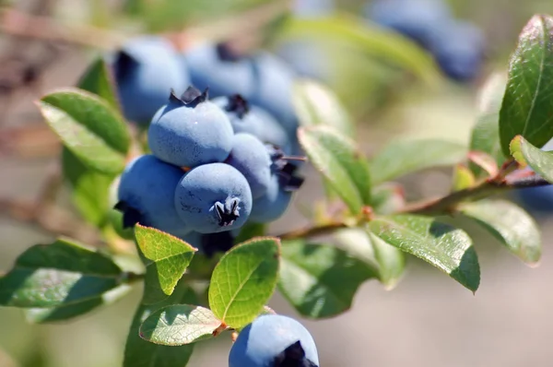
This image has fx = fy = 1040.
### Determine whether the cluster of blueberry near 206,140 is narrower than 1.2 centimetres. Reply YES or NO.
NO

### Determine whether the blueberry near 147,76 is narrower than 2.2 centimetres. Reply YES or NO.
YES

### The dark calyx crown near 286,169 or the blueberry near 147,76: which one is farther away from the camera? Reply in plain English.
The blueberry, by depth.

